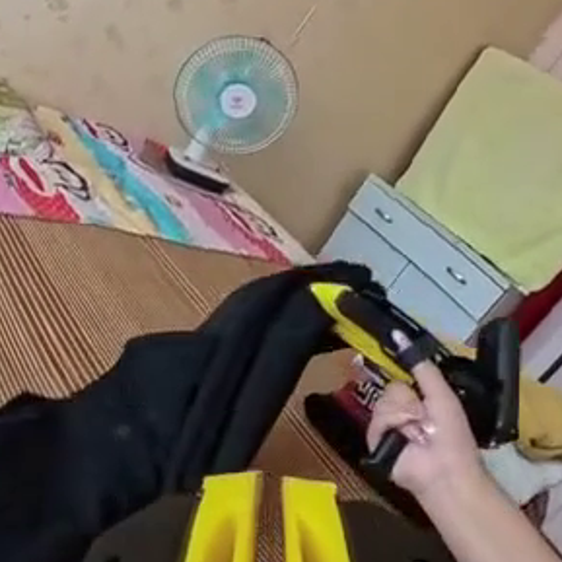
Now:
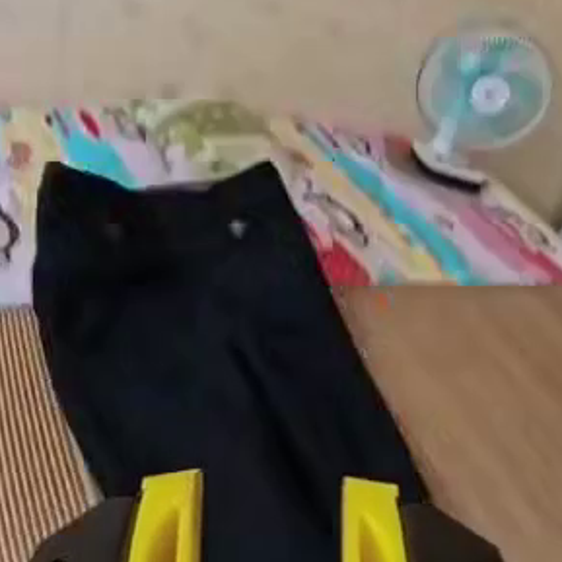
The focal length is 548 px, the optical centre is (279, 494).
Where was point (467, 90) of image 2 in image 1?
[218, 96]
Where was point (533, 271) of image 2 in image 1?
[251, 248]
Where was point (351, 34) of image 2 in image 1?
[128, 40]
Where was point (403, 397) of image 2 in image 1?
[78, 295]
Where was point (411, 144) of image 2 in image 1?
[168, 149]
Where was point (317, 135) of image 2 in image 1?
[79, 125]
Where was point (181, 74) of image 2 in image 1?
out of view
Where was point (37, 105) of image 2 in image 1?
out of view
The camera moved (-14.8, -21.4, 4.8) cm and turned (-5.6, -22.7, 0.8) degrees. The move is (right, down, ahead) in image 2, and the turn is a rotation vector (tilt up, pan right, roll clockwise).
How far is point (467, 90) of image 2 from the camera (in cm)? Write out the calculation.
Match in image 1: (218, 96)
Lens distortion: too large to triangulate
Depth by eye ≈ 102.4 cm
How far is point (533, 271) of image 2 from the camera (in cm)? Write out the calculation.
Match in image 1: (251, 248)
Lens distortion: too large to triangulate
Depth by eye ≈ 101.6 cm
